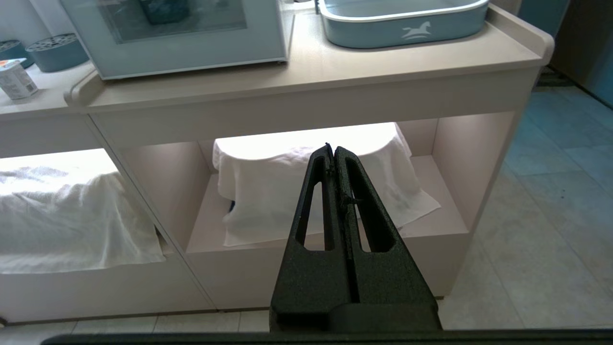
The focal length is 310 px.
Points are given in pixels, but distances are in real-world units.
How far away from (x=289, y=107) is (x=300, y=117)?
0.100 ft

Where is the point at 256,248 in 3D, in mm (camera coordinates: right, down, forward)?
(-151, 221, 913)

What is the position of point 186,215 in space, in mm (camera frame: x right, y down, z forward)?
(-371, 129, 949)

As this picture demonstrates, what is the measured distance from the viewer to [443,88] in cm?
56.9

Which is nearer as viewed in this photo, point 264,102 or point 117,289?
point 264,102

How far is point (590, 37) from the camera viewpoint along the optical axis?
6.149 ft

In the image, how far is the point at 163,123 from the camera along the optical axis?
0.607 meters

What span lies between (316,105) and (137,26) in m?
0.357

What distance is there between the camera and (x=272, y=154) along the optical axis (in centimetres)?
82.6

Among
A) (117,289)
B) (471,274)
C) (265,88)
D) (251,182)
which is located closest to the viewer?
(265,88)

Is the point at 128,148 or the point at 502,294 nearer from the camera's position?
the point at 128,148

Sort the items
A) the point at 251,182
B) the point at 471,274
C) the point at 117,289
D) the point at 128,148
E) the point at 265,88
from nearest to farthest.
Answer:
1. the point at 265,88
2. the point at 128,148
3. the point at 251,182
4. the point at 117,289
5. the point at 471,274

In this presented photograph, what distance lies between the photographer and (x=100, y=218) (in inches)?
35.81

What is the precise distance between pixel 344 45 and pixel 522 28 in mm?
333

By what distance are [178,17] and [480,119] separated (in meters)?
0.703

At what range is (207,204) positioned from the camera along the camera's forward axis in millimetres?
1047

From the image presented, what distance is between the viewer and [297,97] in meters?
0.573

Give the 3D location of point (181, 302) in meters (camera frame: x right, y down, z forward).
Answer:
(-0.461, 0.470, 1.127)

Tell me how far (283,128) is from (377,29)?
27.0cm

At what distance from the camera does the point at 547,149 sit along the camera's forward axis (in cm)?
164.8

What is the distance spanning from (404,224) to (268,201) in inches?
15.72

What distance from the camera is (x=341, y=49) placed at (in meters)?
0.648

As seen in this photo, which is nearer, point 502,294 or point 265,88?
point 265,88
